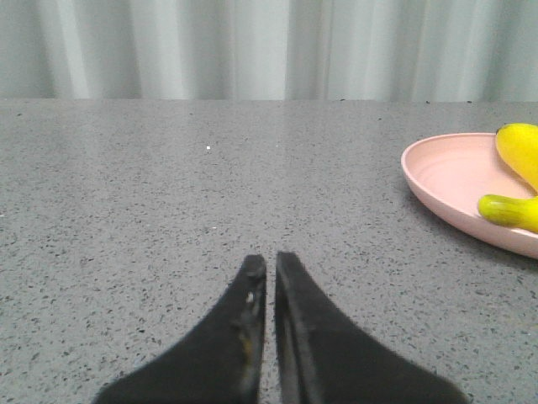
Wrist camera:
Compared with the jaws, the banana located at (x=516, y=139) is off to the right.
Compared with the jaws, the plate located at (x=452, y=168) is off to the right.
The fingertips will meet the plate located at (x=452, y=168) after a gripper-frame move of 0.170 m right, 0.047 m down and 0.260 m forward.
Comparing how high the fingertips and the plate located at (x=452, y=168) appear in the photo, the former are lower.
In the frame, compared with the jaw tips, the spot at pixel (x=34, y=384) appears lower.
